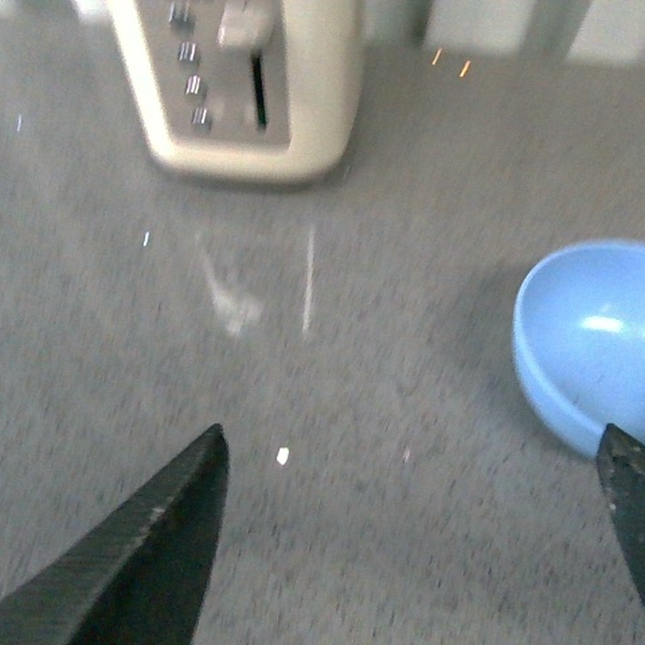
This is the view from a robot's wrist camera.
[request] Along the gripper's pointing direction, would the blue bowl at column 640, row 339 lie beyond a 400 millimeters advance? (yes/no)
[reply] No.
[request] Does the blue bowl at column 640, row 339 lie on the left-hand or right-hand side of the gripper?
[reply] Right.
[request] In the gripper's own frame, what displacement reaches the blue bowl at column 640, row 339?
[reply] Right by 164 millimeters; down by 97 millimeters; forward by 199 millimeters.
